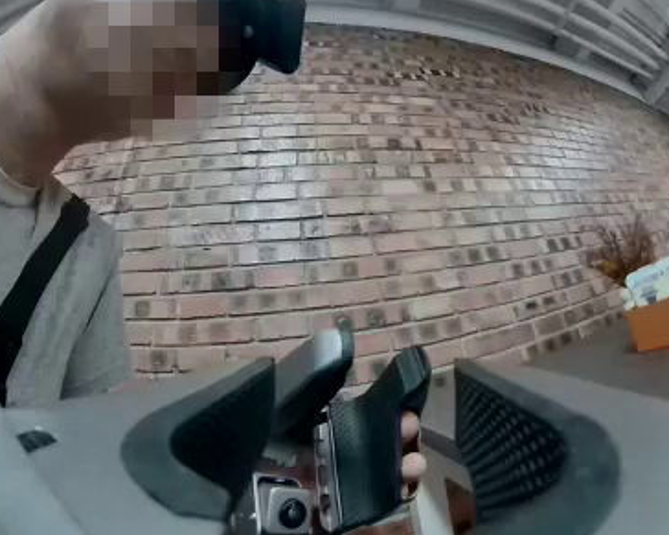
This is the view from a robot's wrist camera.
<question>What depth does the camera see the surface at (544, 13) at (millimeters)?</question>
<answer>1028 millimeters</answer>
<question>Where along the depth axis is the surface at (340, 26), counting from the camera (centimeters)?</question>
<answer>103.7 centimeters</answer>
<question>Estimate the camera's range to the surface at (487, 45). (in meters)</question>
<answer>1.168 meters</answer>
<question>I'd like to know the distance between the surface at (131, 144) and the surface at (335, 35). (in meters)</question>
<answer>0.963 meters</answer>
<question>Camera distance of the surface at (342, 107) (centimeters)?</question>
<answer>81.1 centimeters</answer>
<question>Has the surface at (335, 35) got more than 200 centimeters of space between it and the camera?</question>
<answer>no</answer>
